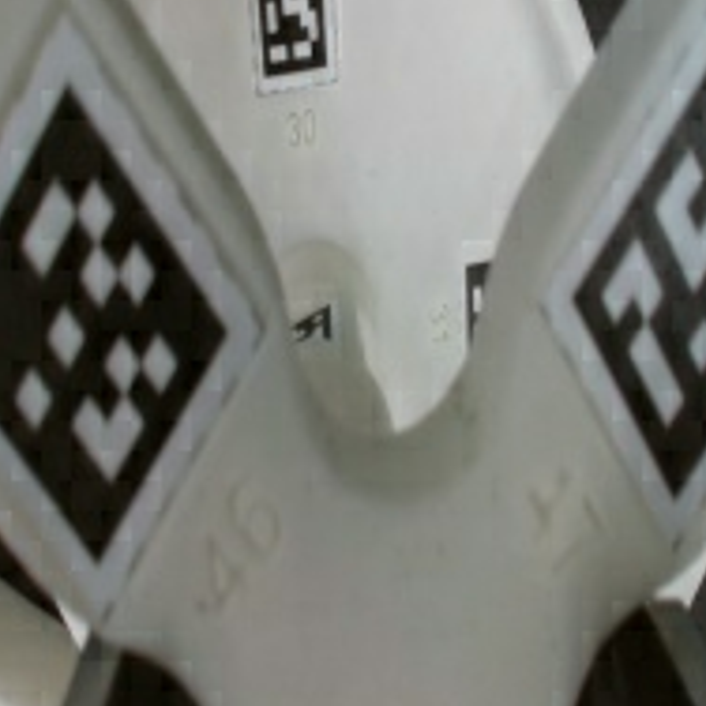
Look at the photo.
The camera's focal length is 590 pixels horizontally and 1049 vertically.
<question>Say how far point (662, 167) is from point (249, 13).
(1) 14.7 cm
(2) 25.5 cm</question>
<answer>1</answer>
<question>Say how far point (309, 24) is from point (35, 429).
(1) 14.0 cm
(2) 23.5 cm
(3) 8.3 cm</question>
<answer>1</answer>
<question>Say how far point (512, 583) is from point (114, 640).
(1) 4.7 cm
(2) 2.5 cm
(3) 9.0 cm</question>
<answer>1</answer>
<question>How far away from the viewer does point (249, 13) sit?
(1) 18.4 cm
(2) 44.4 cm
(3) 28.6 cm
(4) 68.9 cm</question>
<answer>1</answer>
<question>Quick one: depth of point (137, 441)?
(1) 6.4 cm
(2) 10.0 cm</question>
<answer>1</answer>
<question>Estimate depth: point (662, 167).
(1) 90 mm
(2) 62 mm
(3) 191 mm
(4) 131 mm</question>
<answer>2</answer>
